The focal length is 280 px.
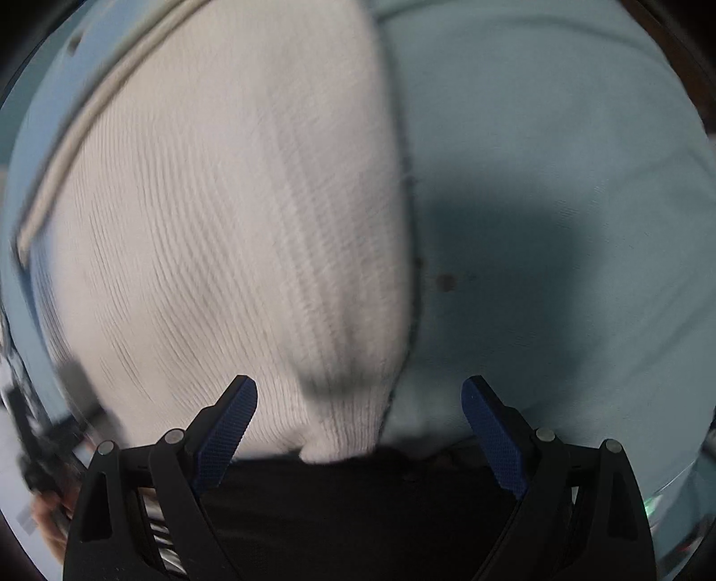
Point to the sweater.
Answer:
(224, 224)

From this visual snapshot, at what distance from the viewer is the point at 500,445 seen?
0.242ft

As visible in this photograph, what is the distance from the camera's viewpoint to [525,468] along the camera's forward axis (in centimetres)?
5.6

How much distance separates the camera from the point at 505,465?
0.07 meters

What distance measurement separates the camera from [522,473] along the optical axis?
5.5 cm

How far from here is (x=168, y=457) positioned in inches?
2.16

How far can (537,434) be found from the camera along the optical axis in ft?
0.22

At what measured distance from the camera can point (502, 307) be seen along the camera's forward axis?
0.13m
